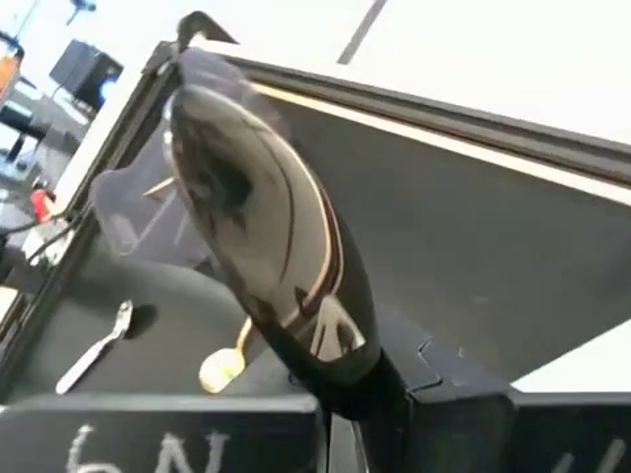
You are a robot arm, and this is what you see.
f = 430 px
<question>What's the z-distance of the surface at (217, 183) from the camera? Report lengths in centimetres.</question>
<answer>6 cm</answer>
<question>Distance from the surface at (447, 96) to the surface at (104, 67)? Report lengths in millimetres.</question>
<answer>1836 mm</answer>
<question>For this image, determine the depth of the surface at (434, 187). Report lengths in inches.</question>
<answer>13 in</answer>
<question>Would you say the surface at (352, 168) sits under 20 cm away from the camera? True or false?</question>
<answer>false</answer>
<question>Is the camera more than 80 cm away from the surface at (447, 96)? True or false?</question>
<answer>false</answer>
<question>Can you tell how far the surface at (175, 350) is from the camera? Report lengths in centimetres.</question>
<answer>42 cm</answer>
